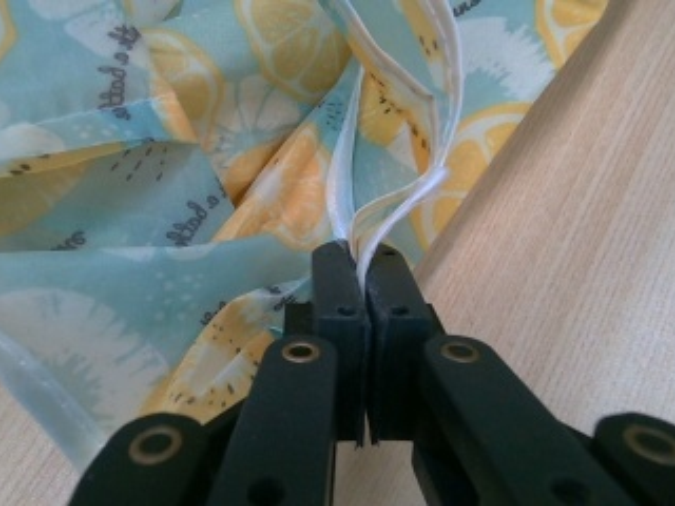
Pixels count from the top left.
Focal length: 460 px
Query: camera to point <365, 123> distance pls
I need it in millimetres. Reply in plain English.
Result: It's about 133mm away.
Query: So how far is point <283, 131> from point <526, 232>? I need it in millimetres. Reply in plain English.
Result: Looks like 80mm.
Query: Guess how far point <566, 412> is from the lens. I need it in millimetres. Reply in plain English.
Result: Close to 128mm.
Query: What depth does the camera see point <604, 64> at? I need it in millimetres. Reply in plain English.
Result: Roughly 159mm.
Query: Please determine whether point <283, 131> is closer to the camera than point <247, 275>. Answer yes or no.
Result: no
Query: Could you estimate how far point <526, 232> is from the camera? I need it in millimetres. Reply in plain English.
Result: Depth: 142mm.
